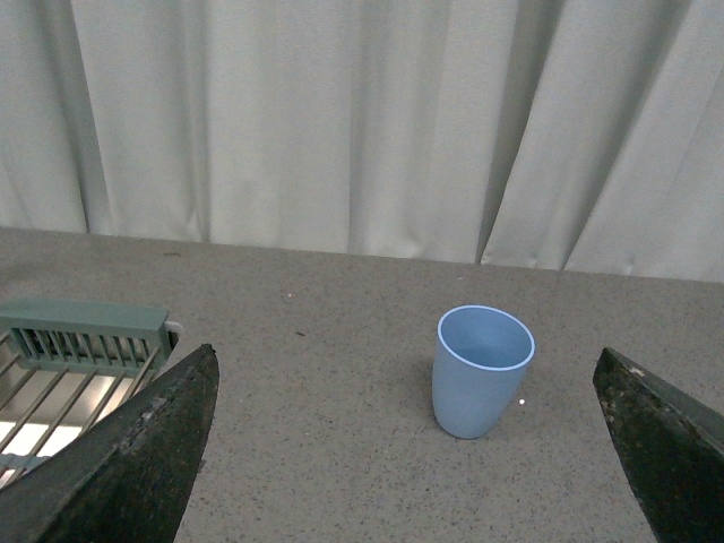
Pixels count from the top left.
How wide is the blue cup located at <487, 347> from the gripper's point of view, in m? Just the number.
0.071
